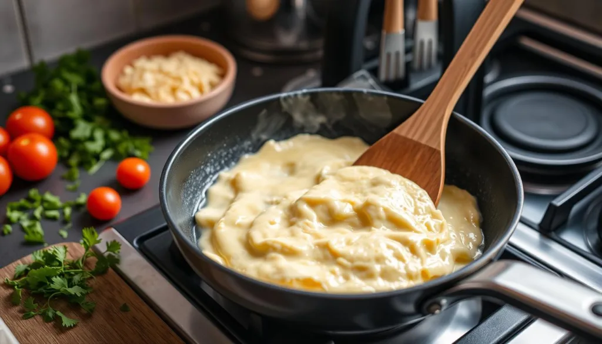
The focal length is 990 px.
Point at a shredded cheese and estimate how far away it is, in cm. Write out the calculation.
Location: (170, 77)
Endpoints: (117, 82), (223, 74)
Apparent size = √((223 − 117)² + (82 − 74)²) = 106 px
Real size ≈ 10.3 cm
Depth = focal length × real size ÷ apparent size = 990 × 10.3 ÷ 106 = 96.2 cm
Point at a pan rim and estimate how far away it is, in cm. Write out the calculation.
Location: (324, 295)
Endpoints: (161, 180), (514, 226)
Apparent size = √((514 − 161)² + (226 − 180)²) = 356 px
Real size ≈ 24.5 cm
Depth = focal length × real size ÷ apparent size = 990 × 24.5 ÷ 356 = 68.1 cm
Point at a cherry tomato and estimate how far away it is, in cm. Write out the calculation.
Location: (32, 156)
Endpoints: (8, 150), (56, 164)
Apparent size = √((56 − 8)² + (164 − 150)²) = 50 px
Real size ≈ 4.4 cm
Depth = focal length × real size ÷ apparent size = 990 × 4.4 ÷ 50 = 87.1 cm
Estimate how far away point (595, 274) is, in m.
0.774
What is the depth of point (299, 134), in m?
0.854
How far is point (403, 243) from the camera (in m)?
0.712
